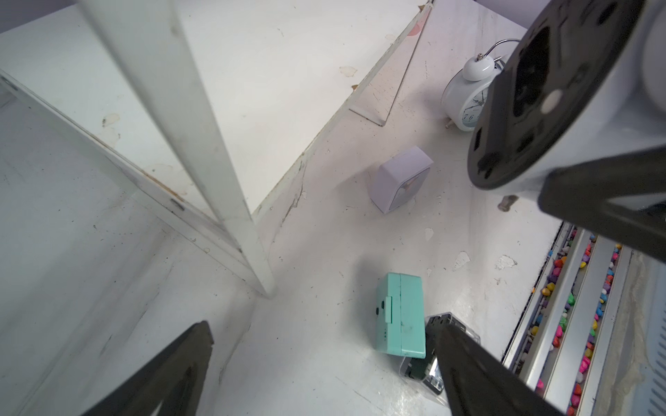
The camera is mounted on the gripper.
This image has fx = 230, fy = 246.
In terms of distance from the camera, does point (186,351) exceed point (246,321)? Return a boolean.

false

In terms of distance from the camera, does point (81,176) exceed point (396,334)? Return a boolean.

true

In terms of distance from the camera, does point (476,113) exceed point (487,68)? Return a boolean.

true

how far point (396,334) from point (531,107)

The vector from point (396,334) to point (531,107) has a length of 16.4 cm.

